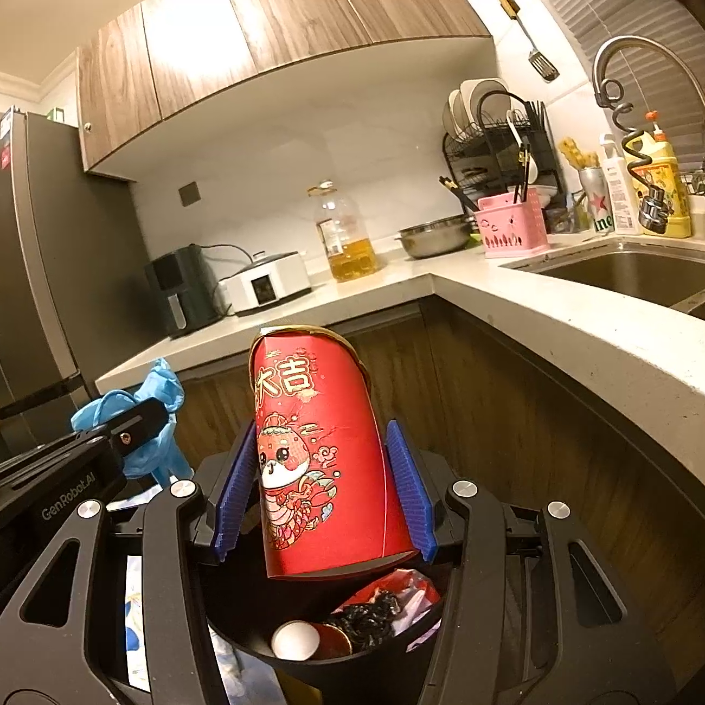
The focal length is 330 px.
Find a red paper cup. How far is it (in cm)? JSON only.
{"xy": [332, 512], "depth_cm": 8.5}
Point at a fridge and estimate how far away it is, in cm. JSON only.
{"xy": [55, 304], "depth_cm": 72.2}
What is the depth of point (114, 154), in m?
0.85
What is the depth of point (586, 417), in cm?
24.0
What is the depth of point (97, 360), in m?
0.86
